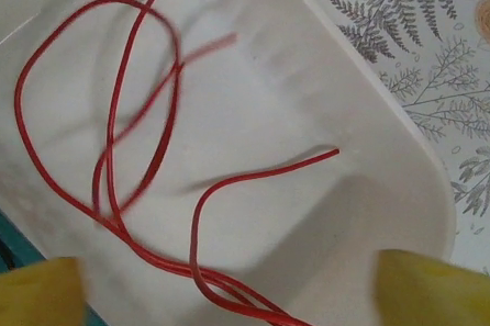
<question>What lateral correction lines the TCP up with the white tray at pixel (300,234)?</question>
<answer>right 1.8 inches</answer>
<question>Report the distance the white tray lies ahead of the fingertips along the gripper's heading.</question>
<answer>about 5.0 inches</answer>
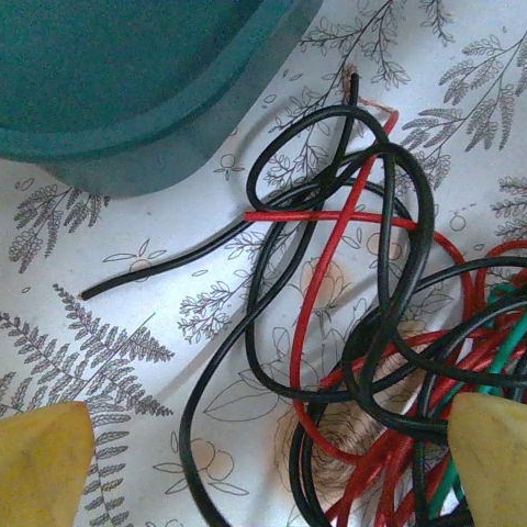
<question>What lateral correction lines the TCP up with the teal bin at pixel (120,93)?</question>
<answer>left 2.2 inches</answer>
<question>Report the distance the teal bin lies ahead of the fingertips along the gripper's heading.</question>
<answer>about 4.1 inches</answer>
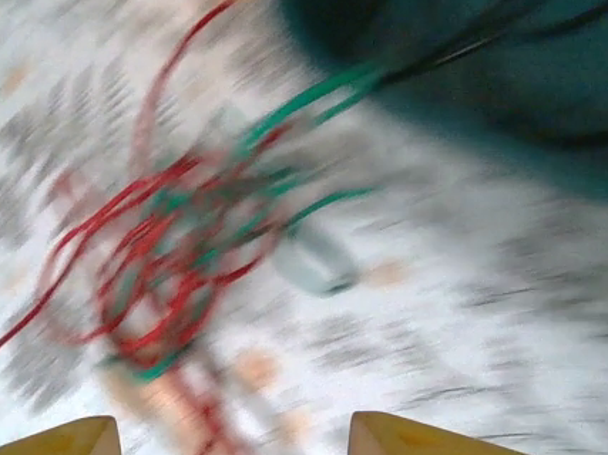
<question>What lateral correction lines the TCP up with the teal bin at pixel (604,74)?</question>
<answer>right 5.2 inches</answer>
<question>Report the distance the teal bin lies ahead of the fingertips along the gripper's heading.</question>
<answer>about 5.0 inches</answer>
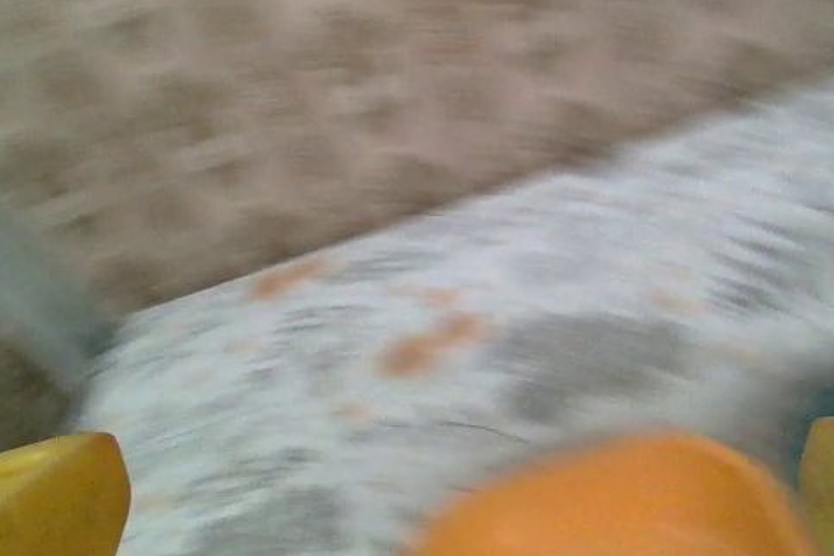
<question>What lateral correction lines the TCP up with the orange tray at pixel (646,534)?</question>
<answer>right 3.6 inches</answer>
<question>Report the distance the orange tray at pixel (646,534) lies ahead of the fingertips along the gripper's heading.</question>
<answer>about 5.9 inches</answer>
